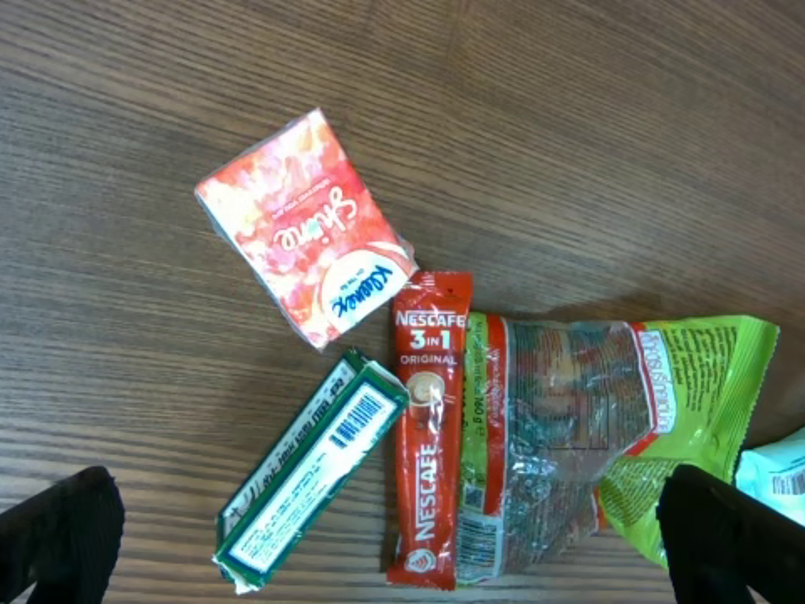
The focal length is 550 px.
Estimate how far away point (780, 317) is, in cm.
32.6
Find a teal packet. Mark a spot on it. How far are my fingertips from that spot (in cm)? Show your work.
Where the fingertips would meet: at (389, 496), depth ~ 9.5 cm
Teal packet: at (356, 403), depth ~ 21.0 cm
Forward = object depth - fingertip depth = 21.0 - 9.5 = 11.5 cm
Right of the fingertips ~ -1.4 cm
Down from the fingertips ~ 0.5 cm
Total distance = sqrt(forward**2 + right**2 + down**2) = sqrt(11.5**2 + (-1.4)**2 + 0.5**2) = 11.6 cm
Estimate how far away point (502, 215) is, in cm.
25.1
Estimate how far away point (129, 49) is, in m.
0.191
